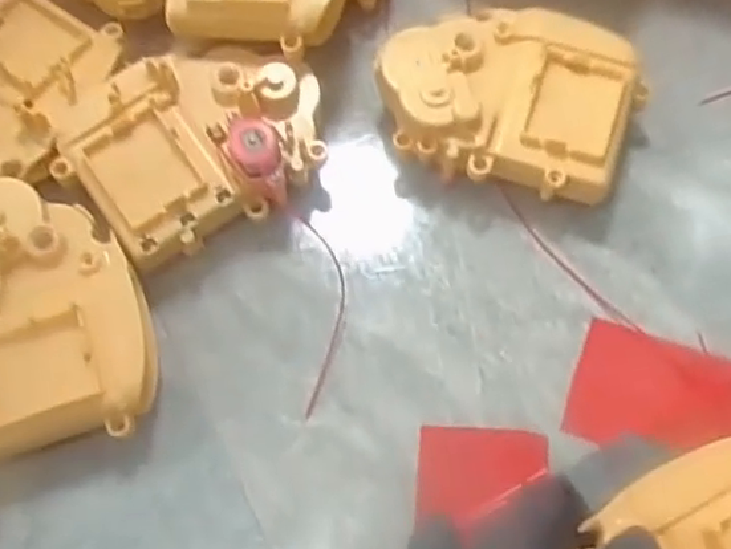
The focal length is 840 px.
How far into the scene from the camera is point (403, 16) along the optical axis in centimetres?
37.9

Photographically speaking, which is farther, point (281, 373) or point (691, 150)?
point (691, 150)

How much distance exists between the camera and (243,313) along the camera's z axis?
0.331m

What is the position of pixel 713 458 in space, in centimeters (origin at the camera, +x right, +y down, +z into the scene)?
(10.4, 5.5, 25.1)

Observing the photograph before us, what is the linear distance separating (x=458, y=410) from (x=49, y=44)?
22.1 centimetres

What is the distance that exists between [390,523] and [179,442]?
0.084 meters

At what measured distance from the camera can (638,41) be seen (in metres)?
0.372

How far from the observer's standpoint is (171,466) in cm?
31.0

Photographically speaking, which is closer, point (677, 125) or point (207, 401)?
point (207, 401)

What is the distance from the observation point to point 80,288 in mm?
303

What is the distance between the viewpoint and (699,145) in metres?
0.355

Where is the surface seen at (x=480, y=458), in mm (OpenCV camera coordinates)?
(42, 67, 307)

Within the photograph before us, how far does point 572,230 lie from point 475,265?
4.3 centimetres

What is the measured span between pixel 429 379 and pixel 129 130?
151 mm

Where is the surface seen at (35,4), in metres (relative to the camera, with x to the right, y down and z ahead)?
(-0.137, -0.112, 0.349)

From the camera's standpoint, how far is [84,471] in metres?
0.310

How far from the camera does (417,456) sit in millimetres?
310

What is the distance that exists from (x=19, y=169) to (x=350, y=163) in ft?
0.436

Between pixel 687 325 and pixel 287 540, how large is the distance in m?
0.173

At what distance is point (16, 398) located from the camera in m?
0.290

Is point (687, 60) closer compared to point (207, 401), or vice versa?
point (207, 401)
